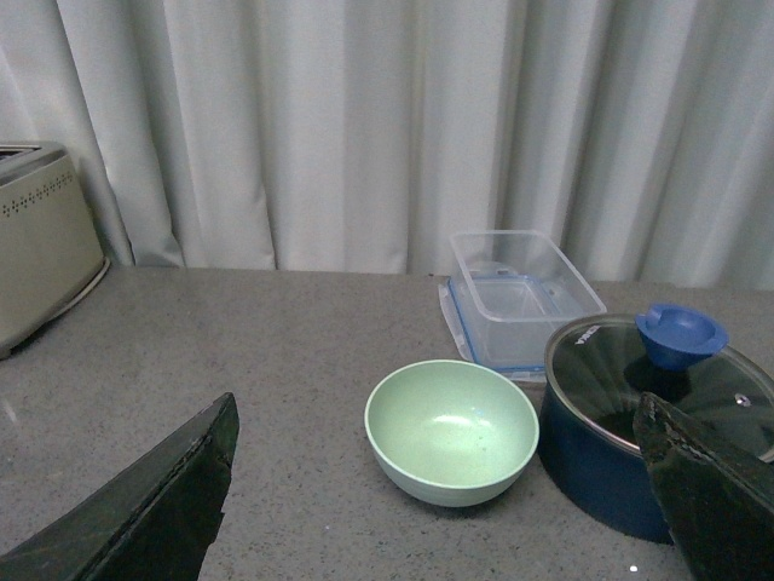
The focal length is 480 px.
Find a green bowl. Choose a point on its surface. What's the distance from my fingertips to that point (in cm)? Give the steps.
Where the fingertips would meet: pixel (425, 404), depth ≈ 10.0 cm
Green bowl: pixel (451, 429), depth ≈ 44.0 cm
Forward = object depth − fingertip depth = 44.0 − 10.0 = 34.0 cm
Right of the fingertips ≈ 5.1 cm
Down from the fingertips ≈ 9.9 cm
Total distance = √(forward² + right² + down²) = √(34.0² + 5.1² + 9.9²) = 35.8 cm
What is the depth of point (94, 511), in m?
0.068
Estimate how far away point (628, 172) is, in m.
0.624
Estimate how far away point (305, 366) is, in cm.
53.1
